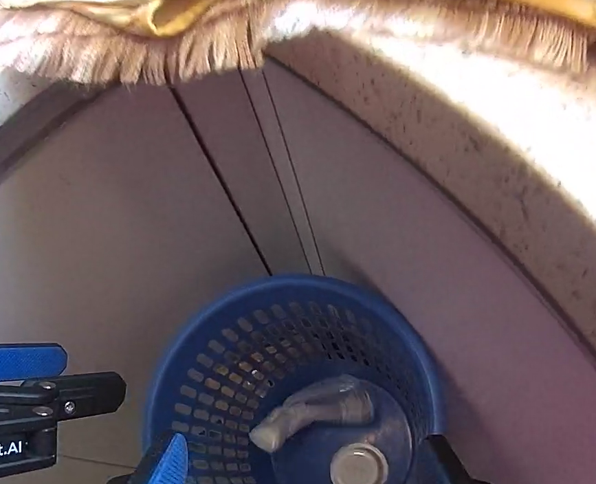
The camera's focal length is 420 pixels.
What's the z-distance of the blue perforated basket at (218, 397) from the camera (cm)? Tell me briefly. Approximately 42.2cm.
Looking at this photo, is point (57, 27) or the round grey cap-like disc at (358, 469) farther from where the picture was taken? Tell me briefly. I think the round grey cap-like disc at (358, 469).
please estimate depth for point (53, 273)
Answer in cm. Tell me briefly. Roughly 32.3cm.
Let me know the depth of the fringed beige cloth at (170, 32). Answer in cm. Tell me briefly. It's 15.9cm away.
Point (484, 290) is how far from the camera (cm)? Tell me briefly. Around 17.3cm.
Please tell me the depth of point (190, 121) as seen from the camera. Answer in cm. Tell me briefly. 31.8cm, roughly.
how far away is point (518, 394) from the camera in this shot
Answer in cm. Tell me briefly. That's 18.9cm.
